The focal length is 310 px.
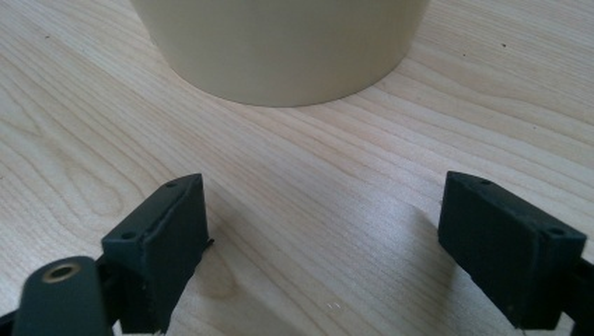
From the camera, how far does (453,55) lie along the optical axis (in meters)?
0.143

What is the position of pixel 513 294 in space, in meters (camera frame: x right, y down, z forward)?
(0.046, 0.027, 0.064)

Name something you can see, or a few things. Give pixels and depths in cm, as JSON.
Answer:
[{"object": "cream container", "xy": [280, 48], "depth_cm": 10.1}]

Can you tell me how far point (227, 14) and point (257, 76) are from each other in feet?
0.085

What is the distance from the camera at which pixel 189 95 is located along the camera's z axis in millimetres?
132

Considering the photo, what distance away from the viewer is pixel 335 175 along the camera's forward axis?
0.113 meters

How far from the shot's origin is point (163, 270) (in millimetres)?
60

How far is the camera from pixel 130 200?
108 millimetres

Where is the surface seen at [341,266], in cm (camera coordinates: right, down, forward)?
(1.4, 3.2, 9.7)

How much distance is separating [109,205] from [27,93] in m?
0.074

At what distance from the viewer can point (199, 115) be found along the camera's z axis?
12.7cm

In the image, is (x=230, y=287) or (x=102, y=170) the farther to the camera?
(x=102, y=170)

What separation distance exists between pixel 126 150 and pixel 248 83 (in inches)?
2.14

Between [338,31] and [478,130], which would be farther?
[478,130]

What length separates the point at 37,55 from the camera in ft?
0.475

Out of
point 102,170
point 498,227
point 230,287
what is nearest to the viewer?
point 498,227

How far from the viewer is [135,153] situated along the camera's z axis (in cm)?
11.8

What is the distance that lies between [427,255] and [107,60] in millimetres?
160
